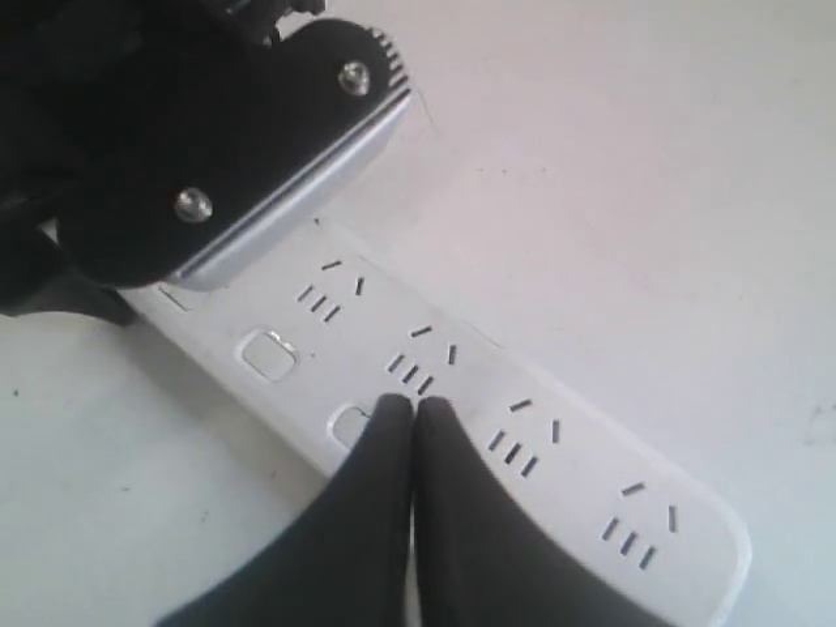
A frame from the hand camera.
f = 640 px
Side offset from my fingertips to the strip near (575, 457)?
Right: 5.2 cm.

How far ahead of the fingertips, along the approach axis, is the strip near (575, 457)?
Approximately 7.0 cm.

